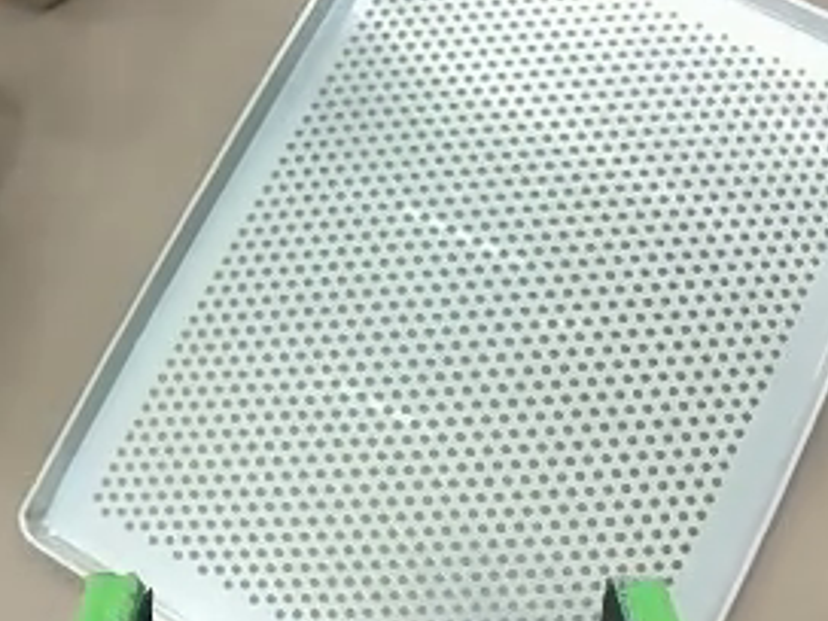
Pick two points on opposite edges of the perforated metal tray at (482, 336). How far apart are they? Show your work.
Actual size ≈ 30.8 cm
Edges: (217, 166), (784, 480)
Size in the image = √((784 − 217)² + (480 − 166)²) = 648 px
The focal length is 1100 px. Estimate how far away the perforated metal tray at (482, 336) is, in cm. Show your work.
Distance from the camera = focal length × actual size ÷ size in the image = 1100 × 30.8 ÷ 648 = 52.3 cm
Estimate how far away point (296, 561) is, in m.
0.490
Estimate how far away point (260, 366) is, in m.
0.514
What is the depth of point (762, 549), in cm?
46.1
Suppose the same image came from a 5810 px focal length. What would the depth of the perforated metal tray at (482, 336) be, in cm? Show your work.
Distance from the camera = focal length × actual size ÷ size in the image = 5810 × 30.8 ÷ 648 = 276.2 cm
